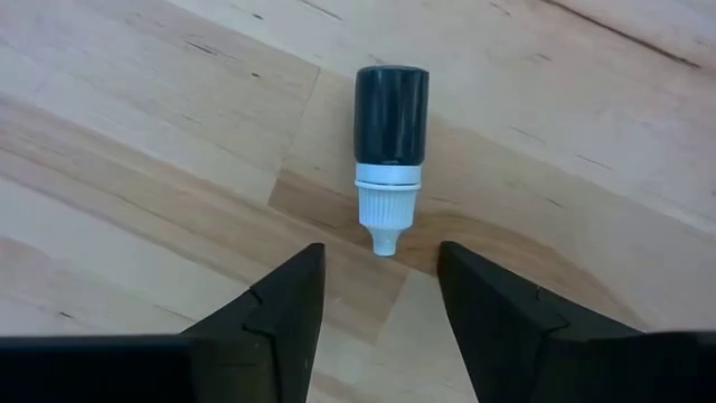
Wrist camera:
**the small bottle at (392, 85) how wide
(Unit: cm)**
1.6 centimetres

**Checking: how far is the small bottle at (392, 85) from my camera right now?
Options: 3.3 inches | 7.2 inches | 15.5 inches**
3.3 inches

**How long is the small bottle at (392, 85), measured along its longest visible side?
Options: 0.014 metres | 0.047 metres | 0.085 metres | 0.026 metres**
0.047 metres

